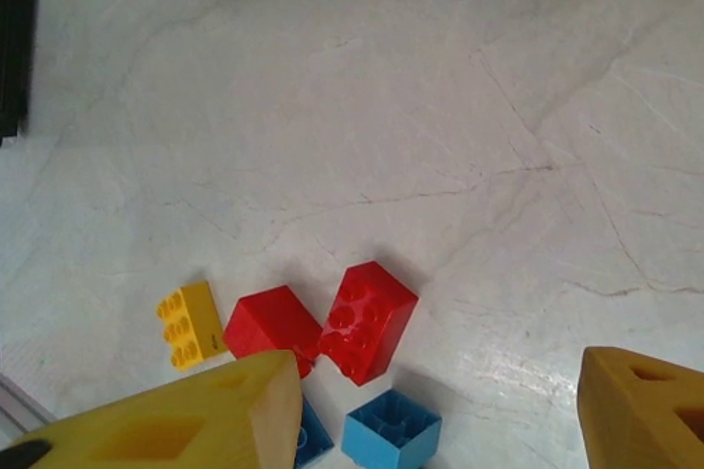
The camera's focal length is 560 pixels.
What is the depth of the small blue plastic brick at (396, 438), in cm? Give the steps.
True size: about 3.8 cm
Edge pixels: (357, 409), (425, 460)
Size in pixels = sqrt((425 - 357)^2 + (460 - 409)^2) = 85 px
Distance = focal length * true size / size in pixels = 560 * 3.8 / 85 = 25.0 cm
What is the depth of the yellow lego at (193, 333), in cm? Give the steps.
True size: about 4.6 cm
Edge pixels: (180, 289), (201, 361)
Size in pixels = sqrt((201 - 180)^2 + (361 - 289)^2) = 75 px
Distance = focal length * true size / size in pixels = 560 * 4.6 / 75 = 34.3 cm
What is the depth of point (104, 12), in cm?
42.5
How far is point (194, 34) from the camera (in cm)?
35.7
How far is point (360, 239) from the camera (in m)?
0.281
